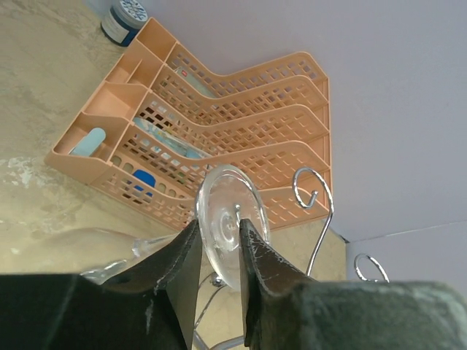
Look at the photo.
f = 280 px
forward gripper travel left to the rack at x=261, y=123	31.9 centimetres
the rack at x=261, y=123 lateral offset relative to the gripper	right 5.3 centimetres
